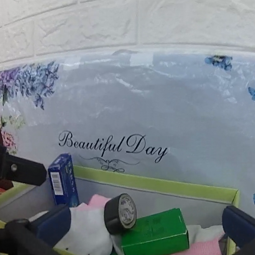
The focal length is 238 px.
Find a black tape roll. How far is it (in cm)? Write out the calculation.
Pixel: (121, 213)
Opposite edges: (112, 198), (128, 231)
Apparent size = sqrt((128 - 112)^2 + (231 - 198)^2) = 37 px
Actual size: about 3.7 cm
Depth = focal length * actual size / apparent size = 238 * 3.7 / 37 = 23.8 cm
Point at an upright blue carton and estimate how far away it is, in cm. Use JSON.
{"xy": [62, 180], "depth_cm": 31.1}
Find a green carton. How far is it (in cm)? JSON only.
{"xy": [154, 234], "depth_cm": 21.8}
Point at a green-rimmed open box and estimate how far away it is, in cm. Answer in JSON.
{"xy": [164, 185], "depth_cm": 30.6}
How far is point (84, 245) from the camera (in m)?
0.207
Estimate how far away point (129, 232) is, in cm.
23.0
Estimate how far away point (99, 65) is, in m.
0.300
